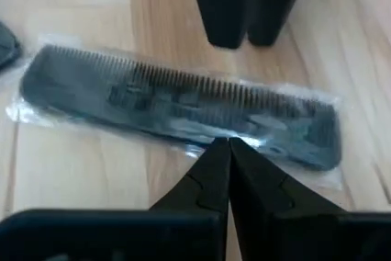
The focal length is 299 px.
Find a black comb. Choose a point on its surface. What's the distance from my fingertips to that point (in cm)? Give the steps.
Where the fingertips would meet: pixel (229, 149), depth ≈ 10.9 cm
Black comb: pixel (181, 107), depth ≈ 11.8 cm
Forward = object depth - fingertip depth = 11.8 - 10.9 = 0.9 cm
Right of the fingertips ≈ -1.8 cm
Down from the fingertips ≈ -1.5 cm
Straight-line distance = sqrt(forward^2 + right^2 + down^2) = sqrt(0.9^2 + (-1.8)^2 + (-1.5)^2) = 2.5 cm
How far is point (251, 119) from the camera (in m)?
0.120
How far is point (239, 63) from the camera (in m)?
0.132
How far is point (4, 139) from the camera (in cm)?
10.2
